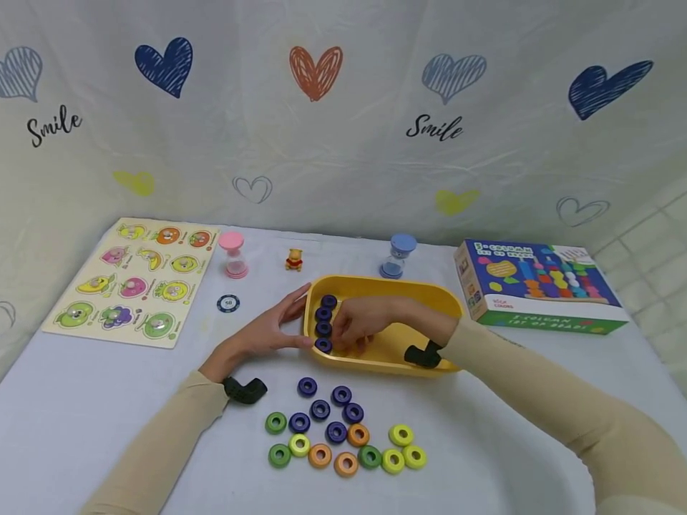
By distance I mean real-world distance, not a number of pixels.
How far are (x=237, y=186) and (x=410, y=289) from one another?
387 millimetres

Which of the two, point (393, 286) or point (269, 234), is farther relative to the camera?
point (269, 234)

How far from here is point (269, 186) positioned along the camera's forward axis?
2.096 ft

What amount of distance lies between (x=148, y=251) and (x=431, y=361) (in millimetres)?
545

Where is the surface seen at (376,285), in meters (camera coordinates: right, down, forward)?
(0.054, 0.053, 0.596)

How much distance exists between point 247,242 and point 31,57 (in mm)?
440

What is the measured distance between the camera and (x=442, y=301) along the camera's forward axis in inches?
23.28

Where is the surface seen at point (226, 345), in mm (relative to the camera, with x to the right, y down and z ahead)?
(-166, 139, 458)

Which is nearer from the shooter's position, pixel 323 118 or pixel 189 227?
pixel 323 118

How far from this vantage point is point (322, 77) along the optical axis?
1.580 feet

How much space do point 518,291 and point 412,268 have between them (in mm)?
179

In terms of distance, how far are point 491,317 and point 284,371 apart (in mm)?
349

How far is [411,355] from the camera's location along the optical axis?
46.8cm

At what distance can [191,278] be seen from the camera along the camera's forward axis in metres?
0.591

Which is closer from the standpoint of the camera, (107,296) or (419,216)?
(107,296)

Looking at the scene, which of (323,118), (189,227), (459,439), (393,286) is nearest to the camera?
(459,439)

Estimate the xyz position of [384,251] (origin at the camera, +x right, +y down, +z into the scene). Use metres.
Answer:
(0.080, -0.014, 0.702)

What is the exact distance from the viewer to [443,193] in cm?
67.0

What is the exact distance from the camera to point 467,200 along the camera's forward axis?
0.681 meters

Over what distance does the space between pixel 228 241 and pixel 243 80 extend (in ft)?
0.900

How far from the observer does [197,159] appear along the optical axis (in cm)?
58.2

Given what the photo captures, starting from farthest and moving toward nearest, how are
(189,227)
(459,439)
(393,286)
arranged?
1. (189,227)
2. (393,286)
3. (459,439)

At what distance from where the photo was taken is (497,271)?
63.1 cm
